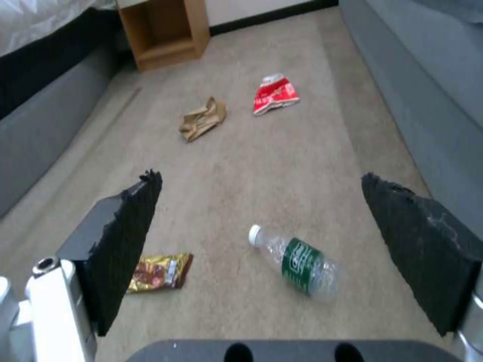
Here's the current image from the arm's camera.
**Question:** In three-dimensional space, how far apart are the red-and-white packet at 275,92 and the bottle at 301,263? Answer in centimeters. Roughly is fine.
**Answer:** 58 centimeters

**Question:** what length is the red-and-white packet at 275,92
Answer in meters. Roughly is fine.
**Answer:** 0.14 meters

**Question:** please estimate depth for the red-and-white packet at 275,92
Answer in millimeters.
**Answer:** 887 millimeters

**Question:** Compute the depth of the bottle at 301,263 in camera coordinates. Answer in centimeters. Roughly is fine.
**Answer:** 42 centimeters

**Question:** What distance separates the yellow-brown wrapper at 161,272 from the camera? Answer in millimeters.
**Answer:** 533 millimeters

